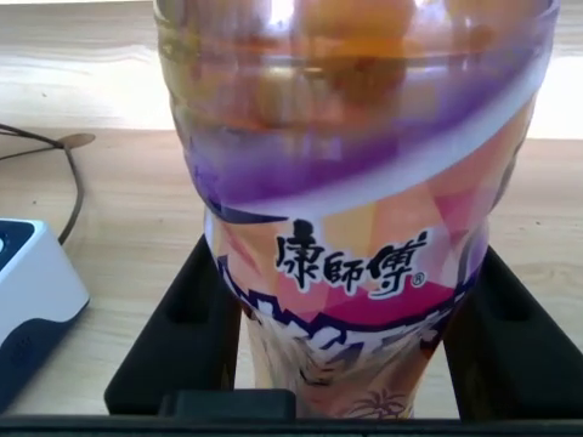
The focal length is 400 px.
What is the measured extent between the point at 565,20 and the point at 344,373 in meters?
0.43

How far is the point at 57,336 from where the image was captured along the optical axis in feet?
0.80

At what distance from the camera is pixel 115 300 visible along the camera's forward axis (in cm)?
27.8

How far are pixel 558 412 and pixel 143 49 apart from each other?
51.5 centimetres

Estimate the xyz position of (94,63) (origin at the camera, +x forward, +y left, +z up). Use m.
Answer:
(0.492, 0.238, 0.187)

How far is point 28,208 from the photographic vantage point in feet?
1.26

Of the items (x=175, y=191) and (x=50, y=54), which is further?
(x=50, y=54)

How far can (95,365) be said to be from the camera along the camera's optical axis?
234 mm

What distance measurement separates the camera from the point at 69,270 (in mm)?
252

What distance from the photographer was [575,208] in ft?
1.05

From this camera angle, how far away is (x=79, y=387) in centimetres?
22.4

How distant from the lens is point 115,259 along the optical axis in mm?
315

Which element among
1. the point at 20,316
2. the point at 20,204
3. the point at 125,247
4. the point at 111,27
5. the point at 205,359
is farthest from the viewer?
the point at 111,27

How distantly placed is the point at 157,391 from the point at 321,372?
1.30 inches

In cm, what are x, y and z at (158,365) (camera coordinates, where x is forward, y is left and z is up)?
(7.3, 2.4, -2.7)

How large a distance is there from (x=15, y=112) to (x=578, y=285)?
65.6cm

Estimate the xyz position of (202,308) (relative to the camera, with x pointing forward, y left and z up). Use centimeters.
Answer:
(8.8, 1.9, -2.0)

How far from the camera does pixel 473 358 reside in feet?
0.27

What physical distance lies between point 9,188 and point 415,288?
0.47 meters

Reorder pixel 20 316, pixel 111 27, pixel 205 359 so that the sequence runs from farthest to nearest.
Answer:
1. pixel 111 27
2. pixel 20 316
3. pixel 205 359

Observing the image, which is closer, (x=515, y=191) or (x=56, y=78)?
(x=515, y=191)

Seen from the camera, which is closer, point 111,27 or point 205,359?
point 205,359
